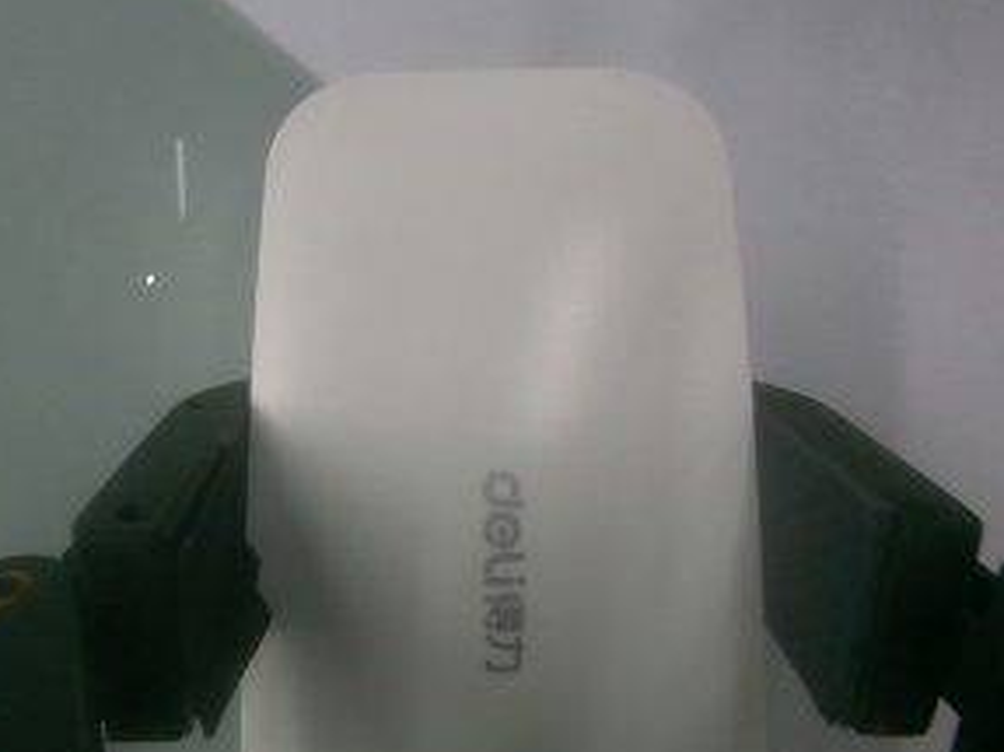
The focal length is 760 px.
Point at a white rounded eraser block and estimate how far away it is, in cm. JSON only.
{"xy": [502, 526], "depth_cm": 7.9}
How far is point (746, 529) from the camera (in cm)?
8.0
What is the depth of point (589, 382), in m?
0.083
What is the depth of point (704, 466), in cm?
8.1
